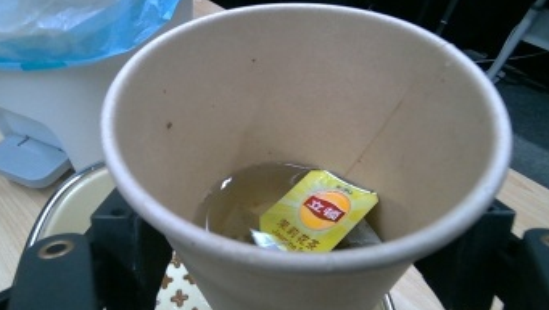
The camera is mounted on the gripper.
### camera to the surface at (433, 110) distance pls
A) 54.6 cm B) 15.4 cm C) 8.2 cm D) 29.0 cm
C)

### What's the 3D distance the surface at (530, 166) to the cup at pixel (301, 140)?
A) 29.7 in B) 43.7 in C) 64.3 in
C)

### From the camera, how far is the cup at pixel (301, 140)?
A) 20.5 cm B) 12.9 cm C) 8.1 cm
B)

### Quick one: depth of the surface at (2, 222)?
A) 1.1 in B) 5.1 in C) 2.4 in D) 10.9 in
D)

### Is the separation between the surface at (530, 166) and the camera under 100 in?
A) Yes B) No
A)

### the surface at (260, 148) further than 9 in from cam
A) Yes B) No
B)

